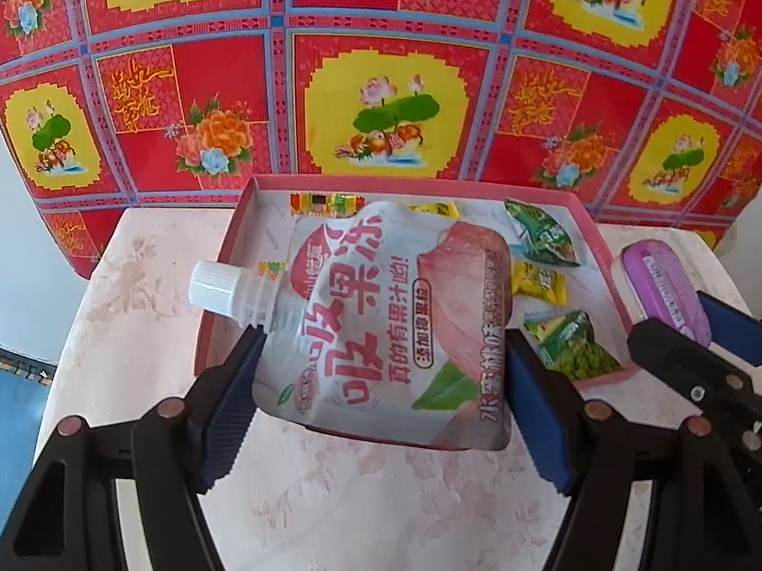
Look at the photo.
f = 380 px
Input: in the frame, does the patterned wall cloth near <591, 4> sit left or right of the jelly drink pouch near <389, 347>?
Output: Right.
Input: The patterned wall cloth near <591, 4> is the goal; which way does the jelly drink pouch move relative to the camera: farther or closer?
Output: Farther.
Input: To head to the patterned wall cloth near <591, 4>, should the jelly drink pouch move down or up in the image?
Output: Up.
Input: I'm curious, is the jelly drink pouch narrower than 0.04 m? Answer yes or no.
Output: No.
